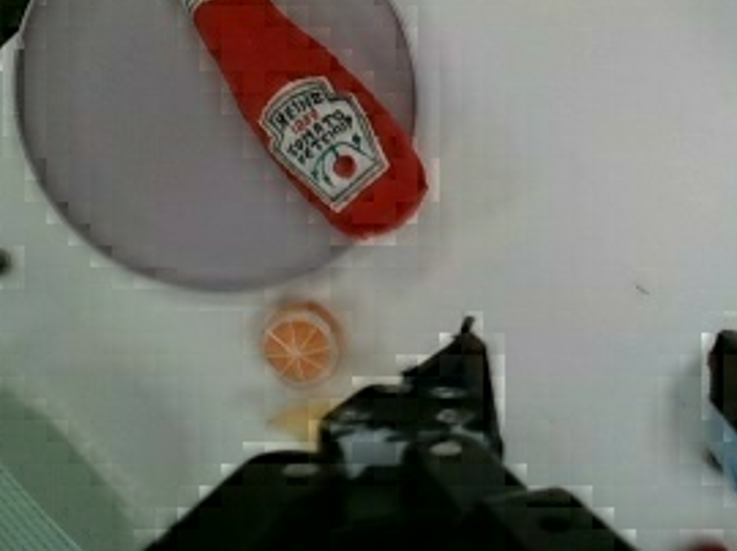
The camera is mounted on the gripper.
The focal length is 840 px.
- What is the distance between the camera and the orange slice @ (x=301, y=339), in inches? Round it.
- 21 inches
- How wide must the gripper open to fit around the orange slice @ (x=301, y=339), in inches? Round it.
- 2 inches
